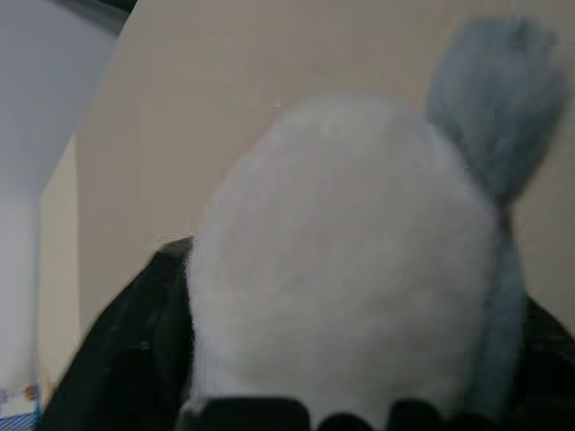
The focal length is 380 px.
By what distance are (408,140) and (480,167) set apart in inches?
0.56

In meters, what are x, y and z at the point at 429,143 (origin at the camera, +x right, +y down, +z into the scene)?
(0.024, -0.012, 0.065)

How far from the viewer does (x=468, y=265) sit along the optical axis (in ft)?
0.200

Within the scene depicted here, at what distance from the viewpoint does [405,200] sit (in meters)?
0.061

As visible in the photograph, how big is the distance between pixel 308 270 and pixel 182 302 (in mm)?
27

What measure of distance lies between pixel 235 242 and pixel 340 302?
0.020 metres

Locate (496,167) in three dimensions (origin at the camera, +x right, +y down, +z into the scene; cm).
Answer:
(3.7, -0.8, 6.7)

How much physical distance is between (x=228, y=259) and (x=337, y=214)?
0.020 metres

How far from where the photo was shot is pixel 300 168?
0.064 m

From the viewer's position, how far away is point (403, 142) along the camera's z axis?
0.065 meters

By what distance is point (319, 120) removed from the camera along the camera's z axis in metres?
0.067

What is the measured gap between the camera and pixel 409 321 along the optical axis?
0.058 meters

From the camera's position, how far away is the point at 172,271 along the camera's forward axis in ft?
0.240

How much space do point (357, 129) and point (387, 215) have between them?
0.053 ft

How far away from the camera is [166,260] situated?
0.076 metres

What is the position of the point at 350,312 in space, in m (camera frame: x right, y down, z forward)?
(0.010, 0.015, 0.058)

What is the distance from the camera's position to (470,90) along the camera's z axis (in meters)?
0.066

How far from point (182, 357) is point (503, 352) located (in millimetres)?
56
